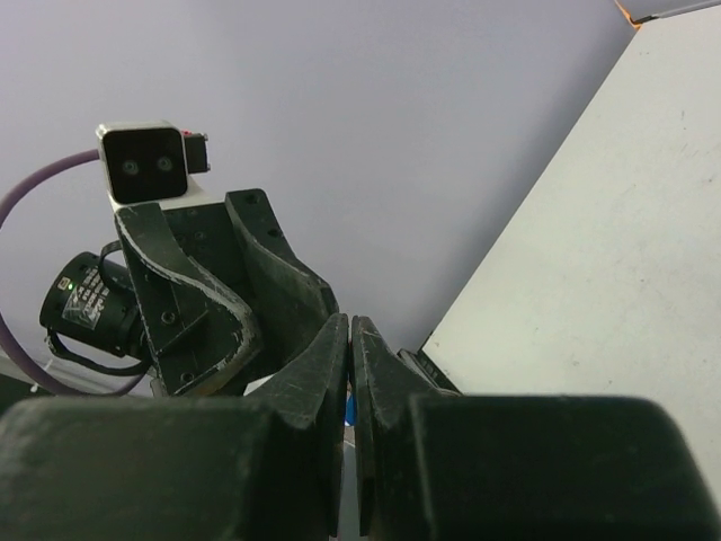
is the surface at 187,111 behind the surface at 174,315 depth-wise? Yes.
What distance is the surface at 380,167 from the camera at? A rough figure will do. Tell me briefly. Close to 30 inches.
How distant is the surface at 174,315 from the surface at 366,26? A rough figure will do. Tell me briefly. About 25 inches, straight-line.
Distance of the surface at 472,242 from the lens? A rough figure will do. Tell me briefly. 34 inches.
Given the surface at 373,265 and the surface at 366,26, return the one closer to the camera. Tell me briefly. The surface at 366,26, by the look of it.
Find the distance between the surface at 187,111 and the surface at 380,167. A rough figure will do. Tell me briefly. Straight line: 13 inches.
